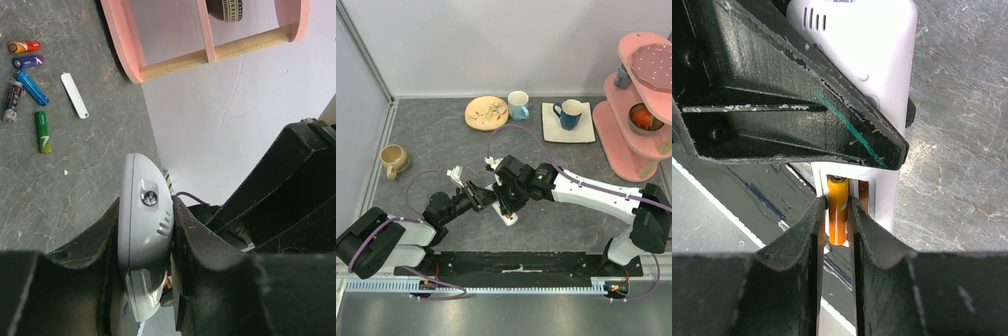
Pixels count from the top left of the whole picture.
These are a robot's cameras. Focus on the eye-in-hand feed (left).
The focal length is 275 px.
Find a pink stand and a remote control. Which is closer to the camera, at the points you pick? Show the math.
Pink stand: at (129, 42), depth: about 58.2 cm
Remote control: at (144, 234), depth: about 8.7 cm
Compare the depths: 8.7 < 58.2
Answer: remote control
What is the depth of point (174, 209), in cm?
12.5
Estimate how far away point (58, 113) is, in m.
0.322
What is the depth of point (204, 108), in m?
0.748
